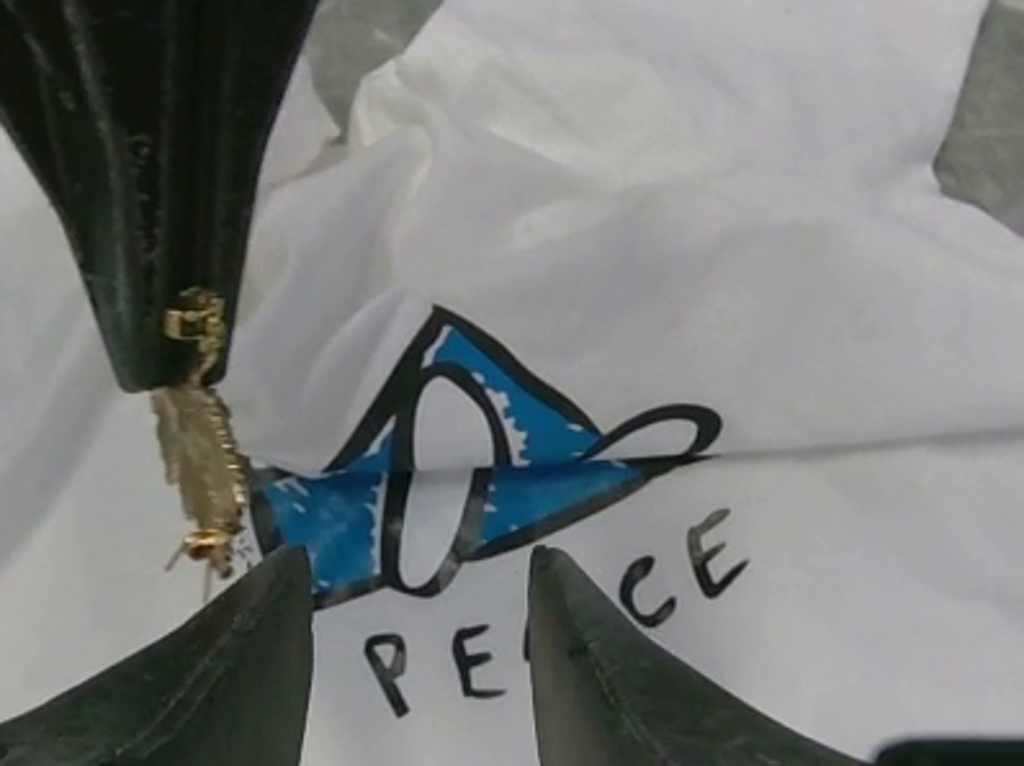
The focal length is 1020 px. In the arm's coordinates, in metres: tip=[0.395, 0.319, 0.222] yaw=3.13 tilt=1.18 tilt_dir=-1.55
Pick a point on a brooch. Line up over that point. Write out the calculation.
Brooch: pixel (204, 474)
Where the gripper would land: (485, 678)
Gap right in the image ≈ -0.030 m
Gap up in the image ≈ 0.013 m
Image right, in the arm's axes = (cos(yaw), sin(yaw)) = (cos(3.13), sin(3.13)) = (-1.000, 0.012)
Image up, in the arm's axes = (-sin(yaw), cos(yaw)) = (-0.012, -1.000)
Move = gap right × image right + gap up × image up = -0.030 × (-1.000, 0.012) + 0.013 × (-0.012, -1.000) = (0.030, -0.013) m
New position = tip + move = (0.395, 0.319) + (0.030, -0.013) = (0.425, 0.306) m
Distance to move = √(0.030² + (-0.013)²) = 0.033 m
Lined up already (within 0.02 m)? 0.033 ≥ 0.02, so no
